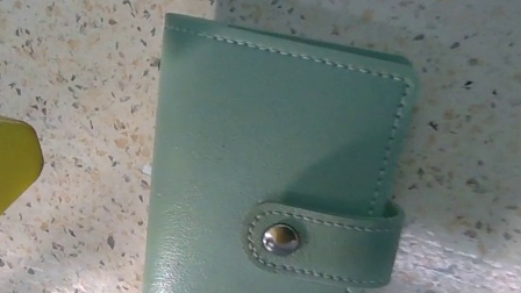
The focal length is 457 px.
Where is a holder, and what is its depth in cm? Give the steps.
Position in the image: (278, 169)
Endpoints: (152, 192), (403, 218)
Span in the image = sqrt((403 - 152)**2 + (218 - 192)**2) = 252 px
Actual span ~ 7.6 cm
Depth = focal length * actual span / span in the image = 457 * 7.6 / 252 = 13.8 cm
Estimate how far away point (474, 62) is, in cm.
12.4
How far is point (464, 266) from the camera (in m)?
0.139
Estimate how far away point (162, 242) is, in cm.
14.0
